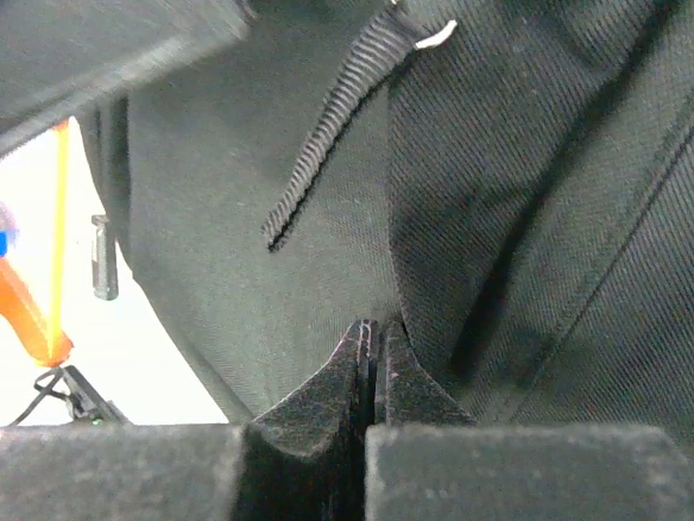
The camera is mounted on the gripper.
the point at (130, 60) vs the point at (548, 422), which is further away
My answer is the point at (548, 422).
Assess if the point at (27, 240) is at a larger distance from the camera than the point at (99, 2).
Yep.
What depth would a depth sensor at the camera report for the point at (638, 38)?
Roughly 9.3 cm from the viewpoint.
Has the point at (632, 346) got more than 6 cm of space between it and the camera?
Yep.
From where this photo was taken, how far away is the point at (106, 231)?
I'd estimate 45.2 cm.
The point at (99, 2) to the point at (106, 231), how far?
About 38.9 cm, straight-line.
